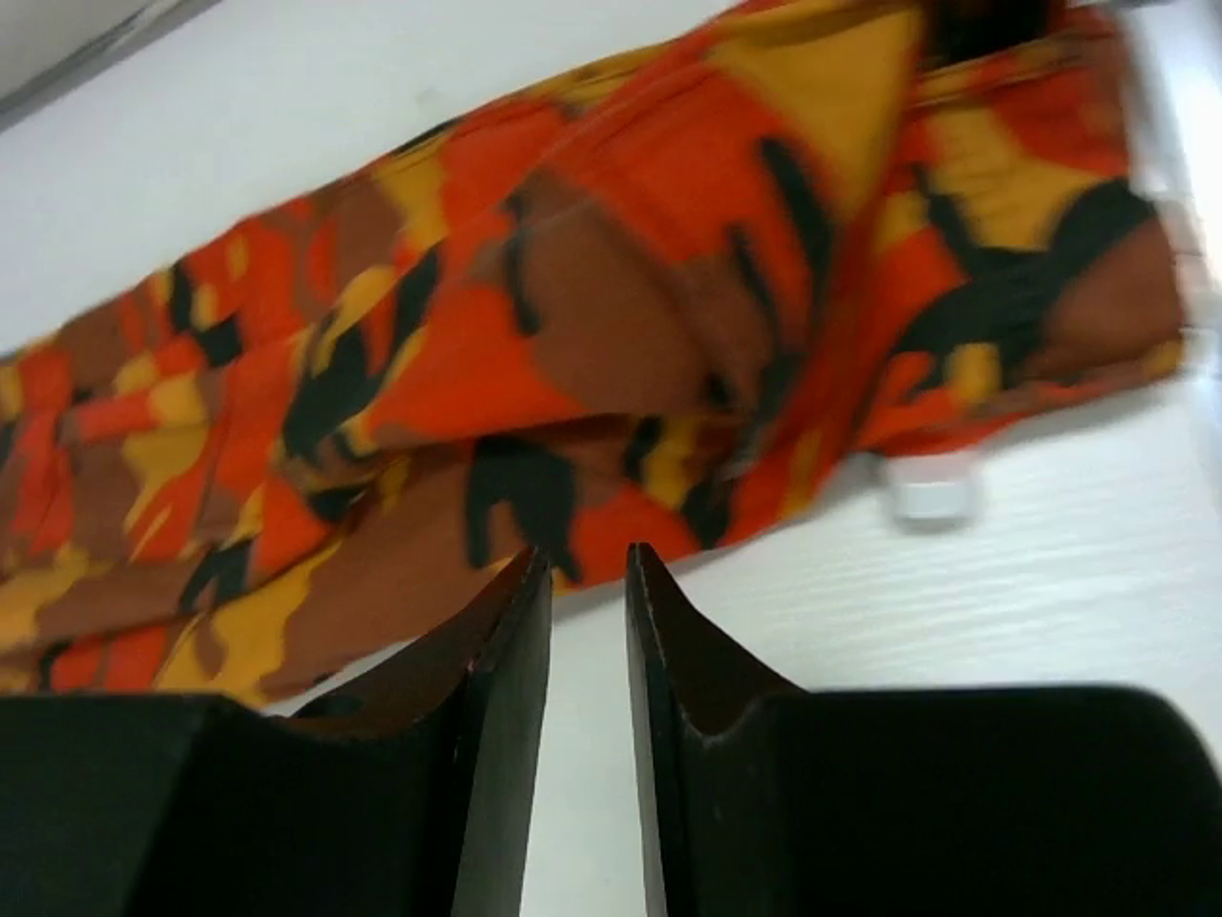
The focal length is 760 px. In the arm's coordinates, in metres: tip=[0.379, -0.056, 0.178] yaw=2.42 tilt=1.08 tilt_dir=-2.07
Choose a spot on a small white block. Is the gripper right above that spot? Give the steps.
Small white block: pixel (936, 493)
Spot straight below the gripper: (756, 574)
Gap right in the image ≈ 0.065 m
Gap up in the image ≈ 0.024 m
Image right, in the arm's axes = (cos(yaw), sin(yaw)) = (cos(2.42), sin(2.42)) = (-0.751, 0.661)
Image up, in the arm's axes = (-sin(yaw), cos(yaw)) = (-0.661, -0.751)
Move = gap right × image right + gap up × image up = 0.065 × (-0.751, 0.661) + 0.024 × (-0.661, -0.751) = (-0.065, 0.025) m
Goal = tip + move = (0.379, -0.056) + (-0.065, 0.025) = (0.314, -0.031) m
Length of the move = √((-0.065)² + 0.025²) = 0.070 m
Lined up (within 0.02 m)? 0.070 ≥ 0.02, so no
